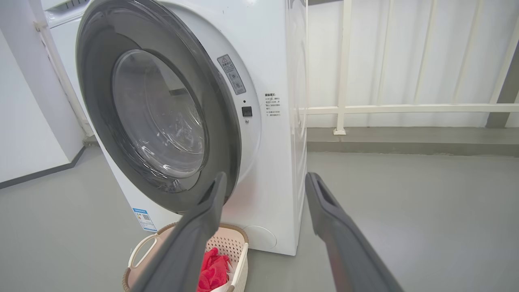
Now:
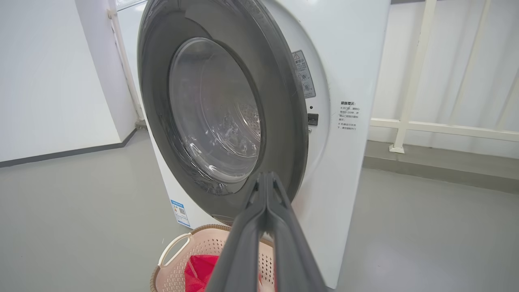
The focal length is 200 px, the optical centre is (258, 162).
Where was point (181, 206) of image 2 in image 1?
[145, 212]
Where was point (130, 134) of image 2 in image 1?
[79, 153]
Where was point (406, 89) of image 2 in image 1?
[339, 78]
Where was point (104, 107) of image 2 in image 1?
[45, 127]
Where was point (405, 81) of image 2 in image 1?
[337, 72]
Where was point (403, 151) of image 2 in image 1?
[344, 132]
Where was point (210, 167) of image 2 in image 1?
[164, 166]
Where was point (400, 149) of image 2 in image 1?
[342, 132]
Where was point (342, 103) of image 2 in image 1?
[266, 95]
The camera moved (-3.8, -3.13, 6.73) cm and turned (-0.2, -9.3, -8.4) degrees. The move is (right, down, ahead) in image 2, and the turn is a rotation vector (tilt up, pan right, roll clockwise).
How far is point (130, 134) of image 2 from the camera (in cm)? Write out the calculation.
Same point in image 1: (79, 153)
Lens distortion: small
Corrected for the turn = (79, 153) rotated by (0.2, 9.3, 8.4) degrees = (133, 133)
Shift in x = 133 - 130 = 3 px, too small to triangulate
Estimated depth ≈ 183.3 cm
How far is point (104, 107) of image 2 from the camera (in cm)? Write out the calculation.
Same point in image 1: (45, 127)
Lens distortion: too large to triangulate
Estimated depth ≈ 154.8 cm
